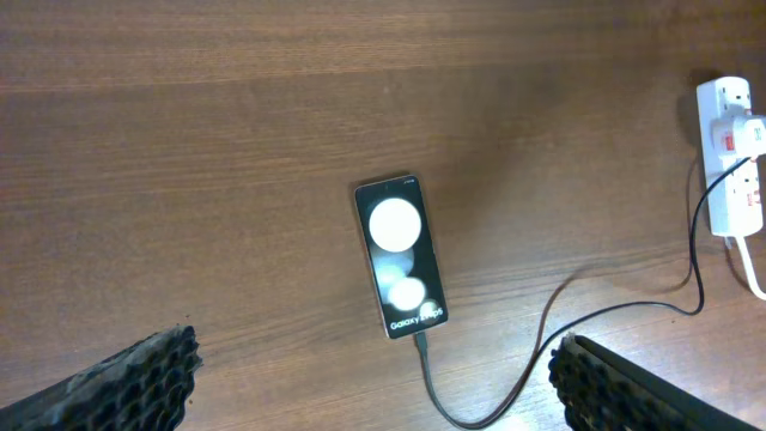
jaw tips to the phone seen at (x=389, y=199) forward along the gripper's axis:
0.30 m
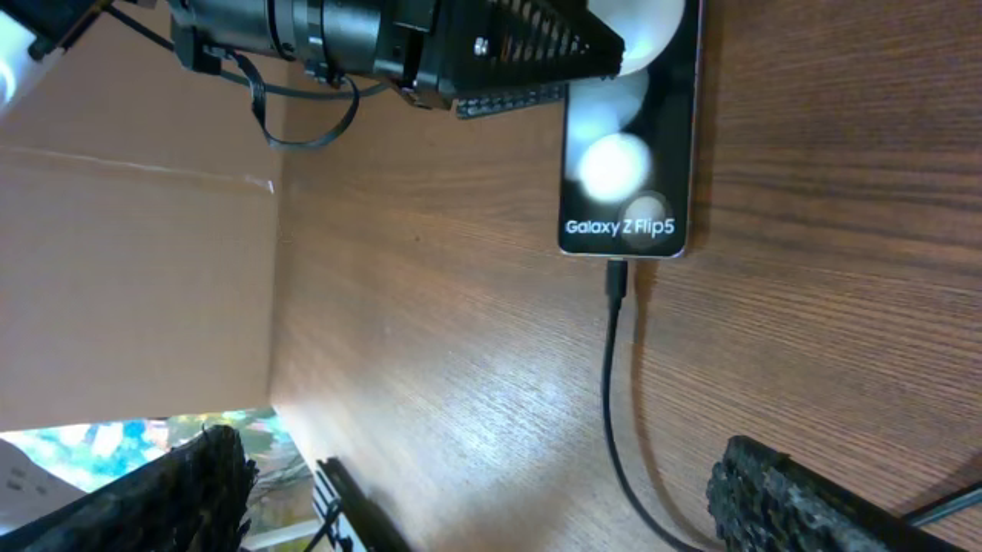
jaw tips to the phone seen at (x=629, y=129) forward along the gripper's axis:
0.18 m
